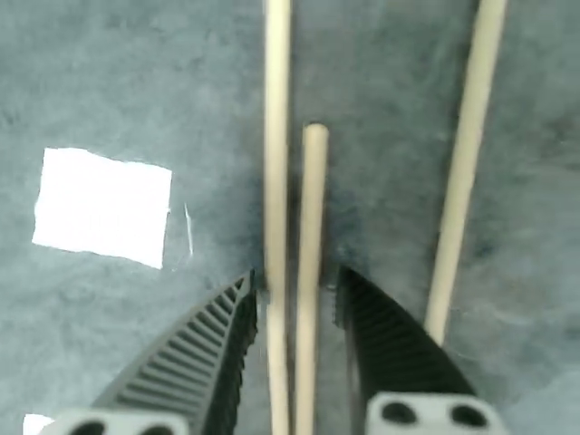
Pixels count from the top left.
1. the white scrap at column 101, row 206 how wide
~3.3 centimeters
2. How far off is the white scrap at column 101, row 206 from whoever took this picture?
~10.9 centimeters
